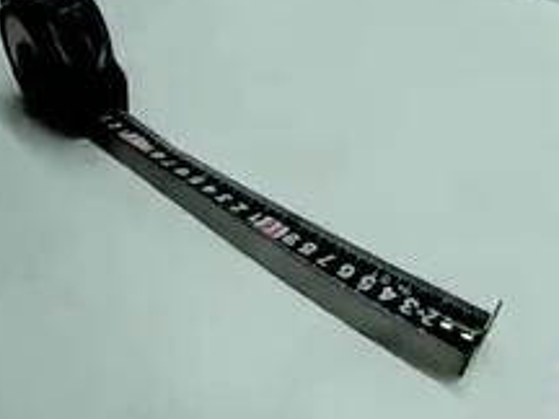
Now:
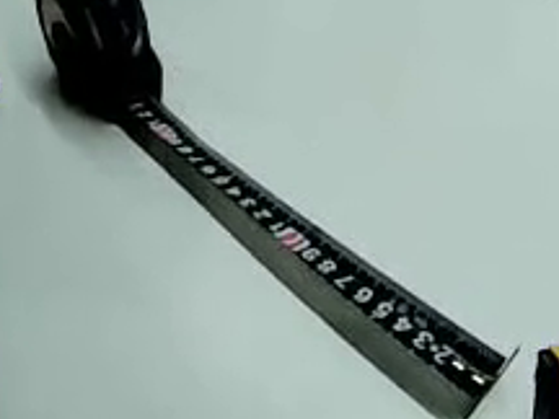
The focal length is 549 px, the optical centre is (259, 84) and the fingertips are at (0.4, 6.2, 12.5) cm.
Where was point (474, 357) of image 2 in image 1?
[461, 316]
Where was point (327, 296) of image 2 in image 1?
[309, 275]
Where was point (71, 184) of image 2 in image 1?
[42, 196]
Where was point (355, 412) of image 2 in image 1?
[351, 381]
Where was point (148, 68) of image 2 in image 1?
[114, 81]
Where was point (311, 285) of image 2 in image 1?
[293, 267]
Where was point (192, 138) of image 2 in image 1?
[163, 144]
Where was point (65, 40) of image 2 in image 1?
[31, 58]
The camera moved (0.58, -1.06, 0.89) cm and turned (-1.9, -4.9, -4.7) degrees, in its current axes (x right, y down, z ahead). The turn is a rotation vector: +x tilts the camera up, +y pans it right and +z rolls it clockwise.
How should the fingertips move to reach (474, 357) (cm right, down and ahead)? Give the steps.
In image 1: (461, 316)
Lens distortion: too large to triangulate
Depth by eye ≈ 16.7 cm
Right of the camera ≈ 7.6 cm
Down from the camera ≈ 9.7 cm
Offset = (right, down, depth) - fingertips = (7.6, 9.7, 16.7) - (0.4, 6.2, 12.5) = (7.2, 3.5, 4.2) cm
Would closing now pinch that exact spot? no
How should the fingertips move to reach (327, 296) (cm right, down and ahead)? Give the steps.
In image 1: (309, 275)
Lens distortion: too large to triangulate
Depth by eye ≈ 20.0 cm
Right of the camera ≈ 2.6 cm
Down from the camera ≈ 8.2 cm
Offset = (right, down, depth) - fingertips = (2.6, 8.2, 20.0) - (0.4, 6.2, 12.5) = (2.2, 2.0, 7.5) cm
Would closing now pinch that exact spot? no
